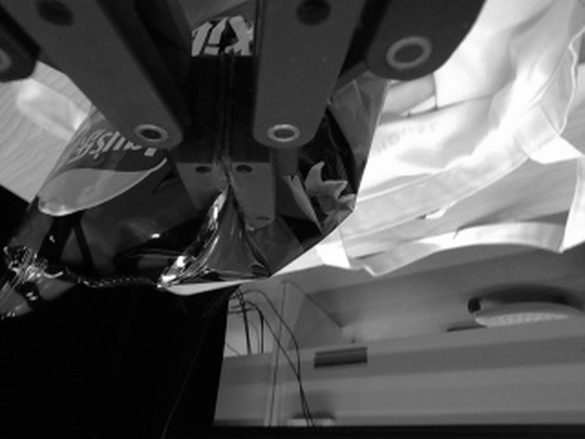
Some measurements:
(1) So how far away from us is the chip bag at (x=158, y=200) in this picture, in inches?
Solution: 4.6in
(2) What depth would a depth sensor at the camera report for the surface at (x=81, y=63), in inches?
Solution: 2.1in
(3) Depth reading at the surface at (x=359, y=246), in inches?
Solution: 19.7in
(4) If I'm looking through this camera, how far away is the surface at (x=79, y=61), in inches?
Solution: 2.1in
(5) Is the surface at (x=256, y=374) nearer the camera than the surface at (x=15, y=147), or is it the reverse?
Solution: the surface at (x=15, y=147)
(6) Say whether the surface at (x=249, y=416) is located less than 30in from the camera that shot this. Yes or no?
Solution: no
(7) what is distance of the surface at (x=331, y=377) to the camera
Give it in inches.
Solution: 56.2in
